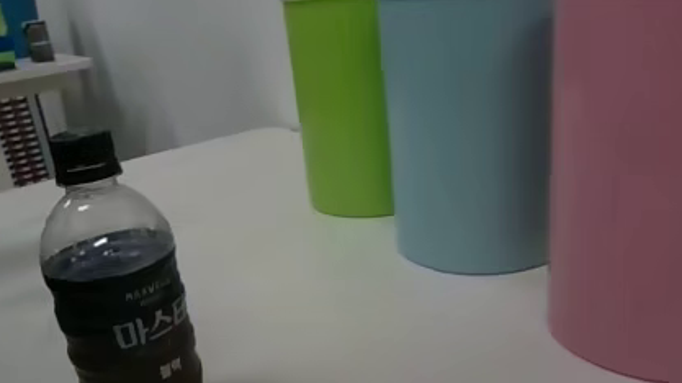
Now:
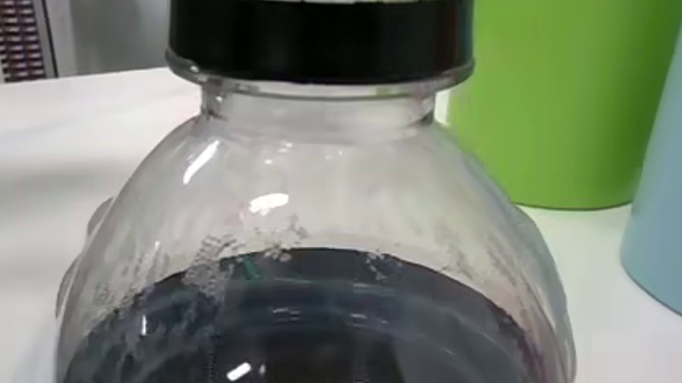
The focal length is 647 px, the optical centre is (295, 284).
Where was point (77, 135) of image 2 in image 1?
hidden
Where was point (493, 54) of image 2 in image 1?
[311, 130]
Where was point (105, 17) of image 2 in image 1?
[93, 121]
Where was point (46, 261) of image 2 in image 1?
hidden
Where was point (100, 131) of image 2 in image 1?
hidden
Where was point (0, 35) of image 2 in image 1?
[5, 147]
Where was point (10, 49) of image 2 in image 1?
[14, 158]
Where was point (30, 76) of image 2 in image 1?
[34, 179]
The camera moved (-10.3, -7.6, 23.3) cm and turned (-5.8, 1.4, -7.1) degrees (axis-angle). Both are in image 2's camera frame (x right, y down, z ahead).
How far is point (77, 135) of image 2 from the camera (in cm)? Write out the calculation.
Match in image 1: hidden, so can't triangulate
Depth ≈ 55.3 cm
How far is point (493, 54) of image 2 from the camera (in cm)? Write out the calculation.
Match in image 1: (311, 130)
Lens distortion: small
With the camera's turn undone = (311, 130) rotated by (5.8, -1.4, 7.1) degrees = (319, 61)
Shift in x = 319 - 493 = -174 px
Pixels from centre = 319 - 295 = 24 px
Depth = (focal length × move right - pixels from centre × move ahead) / shift = (647 × (-10.3) - 24 × 23.3) / (-174) = (-6664.1 - 559.2) / (-174) = -7223.3 / (-174) = 41.5 cm
